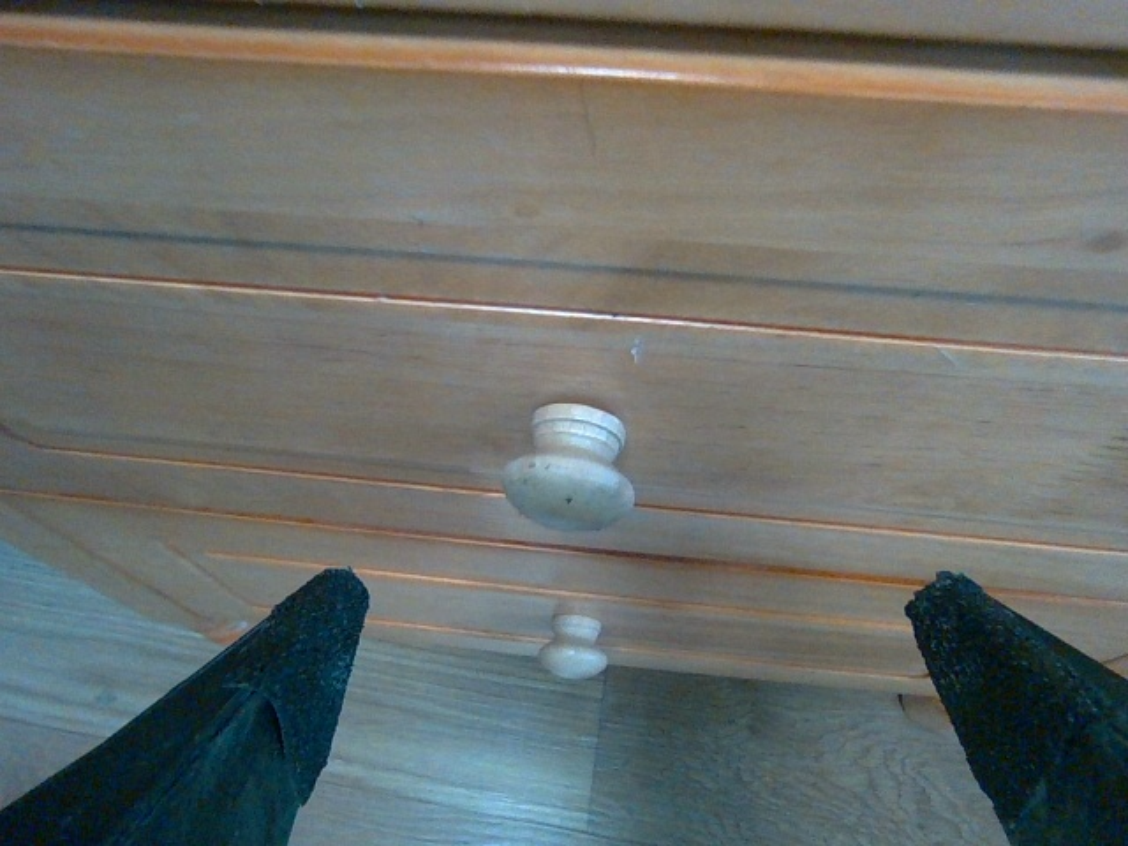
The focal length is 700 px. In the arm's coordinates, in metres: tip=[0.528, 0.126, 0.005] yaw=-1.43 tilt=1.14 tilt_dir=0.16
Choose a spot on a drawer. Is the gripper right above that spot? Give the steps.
Drawer: at (829, 397)
Spot straight below the gripper: (596, 838)
Error right in the picture ~ 0.036 m
Error up in the picture ~ 0.035 m
Picture right, in the arm's axes = (cos(yaw), sin(yaw)) = (cos(-1.43), sin(-1.43)) = (0.140, -0.990)
Picture up, in the arm's axes = (-sin(yaw), cos(yaw)) = (0.990, 0.140)
Move = error right * picture right + error up * picture up = 0.036 * (0.140, -0.990) + 0.035 * (0.990, 0.140) = (0.040, -0.031) m
Goal = tip + move = (0.528, 0.126) + (0.040, -0.031) = (0.568, 0.095) m
Distance to move = sqrt(0.040**2 + (-0.031)**2) = 0.051 m
Lined up (within 0.02 m)? 0.051 >= 0.02, so no
